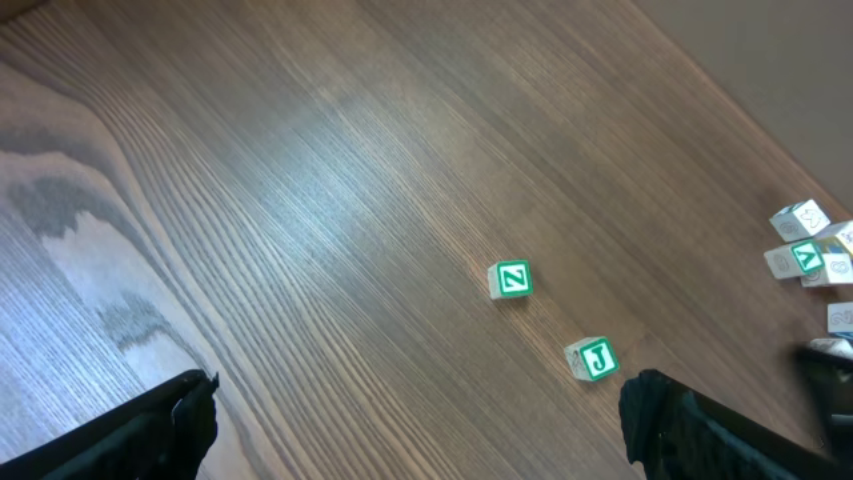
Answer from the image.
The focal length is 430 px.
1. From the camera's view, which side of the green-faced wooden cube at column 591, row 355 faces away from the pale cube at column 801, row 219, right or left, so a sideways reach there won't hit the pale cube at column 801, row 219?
left
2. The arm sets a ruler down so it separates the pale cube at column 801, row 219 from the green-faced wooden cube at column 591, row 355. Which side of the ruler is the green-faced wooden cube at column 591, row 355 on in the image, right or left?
left
